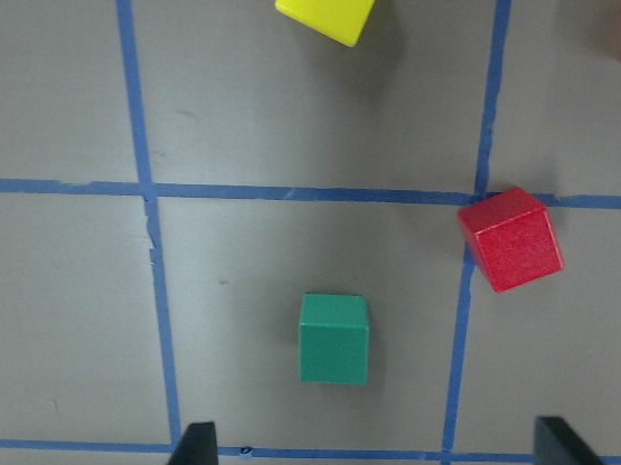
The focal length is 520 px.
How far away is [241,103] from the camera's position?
0.362m

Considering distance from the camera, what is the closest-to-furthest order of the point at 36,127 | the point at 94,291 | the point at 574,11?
the point at 574,11, the point at 36,127, the point at 94,291

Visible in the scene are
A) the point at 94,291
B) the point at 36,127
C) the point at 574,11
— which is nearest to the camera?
the point at 574,11

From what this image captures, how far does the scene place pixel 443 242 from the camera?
38.9cm

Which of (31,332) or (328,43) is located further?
(31,332)

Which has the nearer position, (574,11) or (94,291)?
(574,11)

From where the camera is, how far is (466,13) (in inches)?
13.22

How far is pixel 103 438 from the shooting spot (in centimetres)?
46.5

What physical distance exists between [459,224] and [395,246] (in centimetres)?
5.0

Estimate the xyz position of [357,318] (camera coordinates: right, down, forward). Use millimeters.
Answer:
(34, 62, 372)

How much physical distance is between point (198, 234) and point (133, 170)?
0.213 ft

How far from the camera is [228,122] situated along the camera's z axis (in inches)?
14.46

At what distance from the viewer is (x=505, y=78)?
0.348 metres

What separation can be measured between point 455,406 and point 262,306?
187 mm

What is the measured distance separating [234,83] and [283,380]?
0.242 m

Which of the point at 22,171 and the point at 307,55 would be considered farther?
the point at 22,171

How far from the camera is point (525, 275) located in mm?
341

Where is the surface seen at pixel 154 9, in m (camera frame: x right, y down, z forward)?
(-0.101, -0.145, 0.345)

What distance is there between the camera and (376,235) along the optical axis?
38.9 cm

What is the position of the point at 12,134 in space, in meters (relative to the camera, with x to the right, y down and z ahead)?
(-0.211, -0.069, 0.378)

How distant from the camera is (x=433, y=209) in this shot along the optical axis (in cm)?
38.1

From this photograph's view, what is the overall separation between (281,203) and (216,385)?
0.171m

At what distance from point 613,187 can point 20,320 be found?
47.0cm
